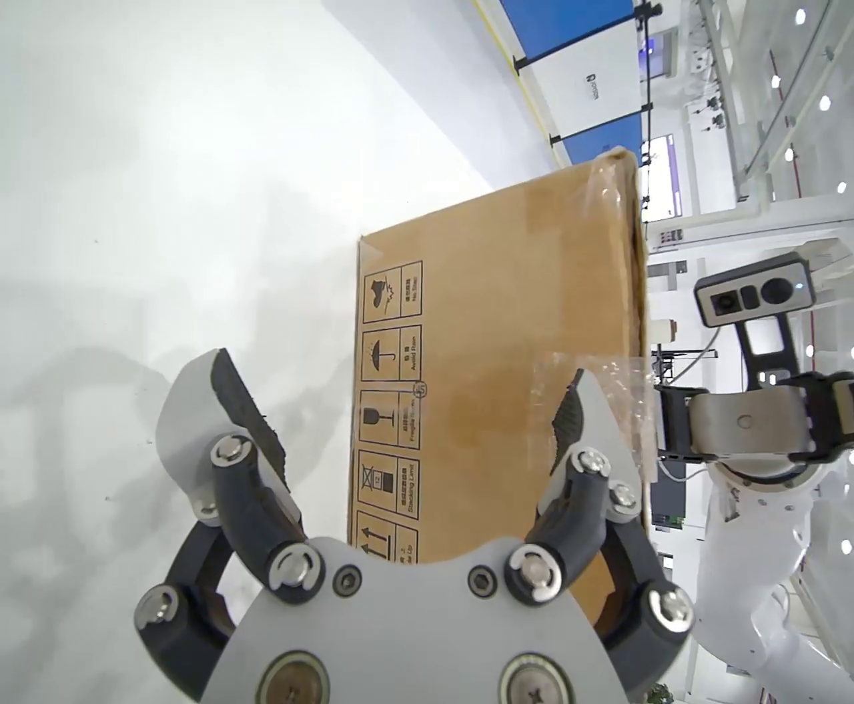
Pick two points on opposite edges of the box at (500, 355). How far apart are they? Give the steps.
Real span ≈ 14.7 cm
Edge pixels: (356, 351), (620, 360)
Span in pixels = √((620 - 356)² + (360 - 351)²) = 264 px
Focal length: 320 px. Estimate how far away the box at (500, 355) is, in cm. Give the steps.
Depth = focal length · real span / span in pixels = 320 · 14.7 / 264 = 17.8 cm
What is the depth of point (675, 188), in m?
5.237
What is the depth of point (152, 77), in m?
0.127
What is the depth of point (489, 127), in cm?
226.6
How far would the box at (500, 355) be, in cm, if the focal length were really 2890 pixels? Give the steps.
Depth = focal length · real span / span in pixels = 2890 · 14.7 / 264 = 160.9 cm
